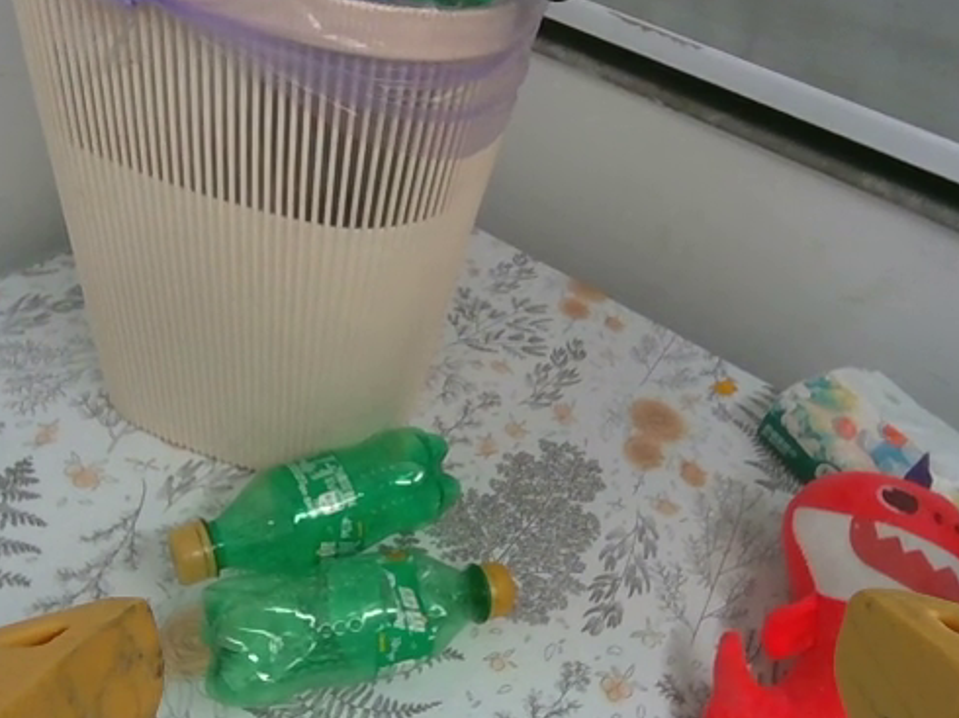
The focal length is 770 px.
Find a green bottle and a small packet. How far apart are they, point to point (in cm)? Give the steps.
Green bottle: at (327, 503), depth ≈ 40.7 cm
Small packet: at (846, 419), depth ≈ 56.1 cm
Gap in the image plane ≈ 34.9 cm
Depth gap = 56.1 - 40.7 = 15.4 cm
Total distance = √(gap in the image plane² + depth gap²) = √(34.9² + 15.4²) = 38.1 cm
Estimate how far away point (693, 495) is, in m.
0.548
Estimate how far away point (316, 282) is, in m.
0.377
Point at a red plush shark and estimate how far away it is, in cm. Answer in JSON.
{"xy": [858, 531], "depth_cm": 43.6}
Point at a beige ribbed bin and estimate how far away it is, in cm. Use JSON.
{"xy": [271, 184], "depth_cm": 33.9}
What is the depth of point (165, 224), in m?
0.365
